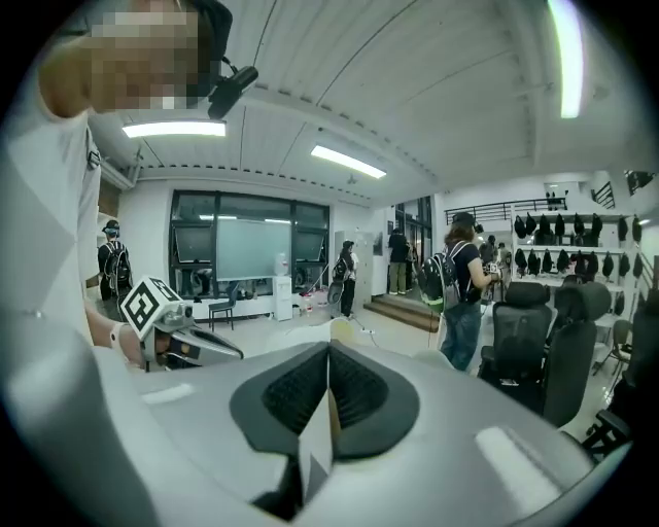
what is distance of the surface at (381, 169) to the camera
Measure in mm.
Approximately 2033 millimeters
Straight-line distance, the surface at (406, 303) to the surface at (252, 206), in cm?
Approximately 407.6 centimeters
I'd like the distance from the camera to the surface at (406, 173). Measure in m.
Approximately 2.560 meters
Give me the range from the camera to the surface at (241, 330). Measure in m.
Approximately 2.323 meters
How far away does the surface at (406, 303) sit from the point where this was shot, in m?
Approximately 3.323 meters
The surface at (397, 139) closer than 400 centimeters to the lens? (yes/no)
Yes
